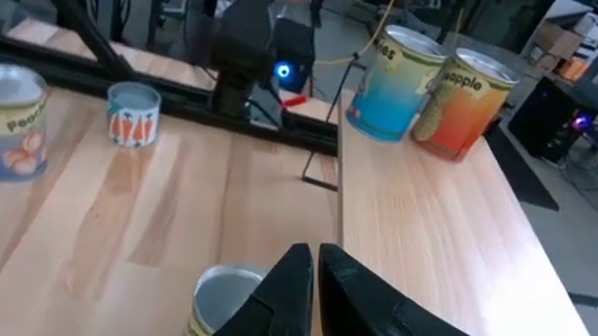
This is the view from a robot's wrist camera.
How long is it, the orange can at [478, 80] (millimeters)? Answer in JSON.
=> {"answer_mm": 111}
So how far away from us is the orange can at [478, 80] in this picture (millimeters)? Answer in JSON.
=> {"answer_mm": 407}
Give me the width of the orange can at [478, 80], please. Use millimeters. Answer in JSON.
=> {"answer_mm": 66}
